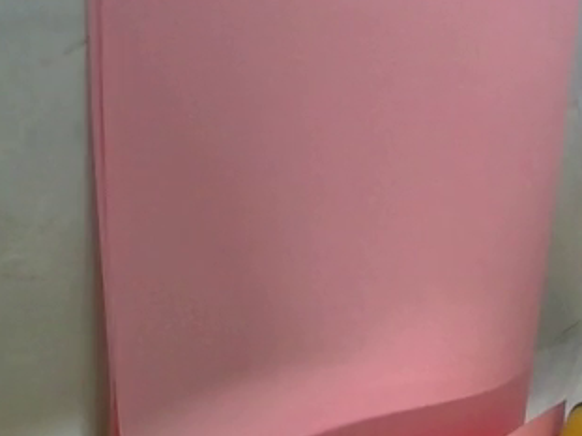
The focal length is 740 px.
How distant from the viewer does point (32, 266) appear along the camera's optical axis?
7.9cm

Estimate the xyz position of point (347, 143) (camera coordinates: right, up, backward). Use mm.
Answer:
(8, 11, -108)

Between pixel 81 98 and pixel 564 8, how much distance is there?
98mm

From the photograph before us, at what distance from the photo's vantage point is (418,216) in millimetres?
122

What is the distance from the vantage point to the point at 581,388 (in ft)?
0.586

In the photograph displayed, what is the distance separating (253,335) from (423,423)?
0.050m

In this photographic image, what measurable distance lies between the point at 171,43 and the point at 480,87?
6.1cm

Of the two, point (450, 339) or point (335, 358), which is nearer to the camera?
point (335, 358)

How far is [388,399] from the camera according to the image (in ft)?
0.416

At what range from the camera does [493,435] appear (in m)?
0.153

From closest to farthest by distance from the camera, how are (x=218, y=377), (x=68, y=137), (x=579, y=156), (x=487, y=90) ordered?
(x=68, y=137), (x=218, y=377), (x=487, y=90), (x=579, y=156)

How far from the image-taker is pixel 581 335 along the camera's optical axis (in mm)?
173

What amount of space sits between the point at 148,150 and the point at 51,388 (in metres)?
0.030

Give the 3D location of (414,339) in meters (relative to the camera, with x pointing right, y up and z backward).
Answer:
(0.022, -0.021, -0.128)

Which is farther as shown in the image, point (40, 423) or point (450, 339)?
point (450, 339)

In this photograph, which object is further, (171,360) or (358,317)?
(358,317)

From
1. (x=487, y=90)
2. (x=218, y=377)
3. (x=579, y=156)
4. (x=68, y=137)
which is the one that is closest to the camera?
(x=68, y=137)

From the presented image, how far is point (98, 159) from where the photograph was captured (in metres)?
0.082

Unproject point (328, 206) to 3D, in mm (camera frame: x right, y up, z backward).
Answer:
(5, 2, -107)

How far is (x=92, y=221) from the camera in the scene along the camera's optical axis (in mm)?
83

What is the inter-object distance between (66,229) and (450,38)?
6.9 centimetres

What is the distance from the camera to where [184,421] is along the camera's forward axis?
0.097 m
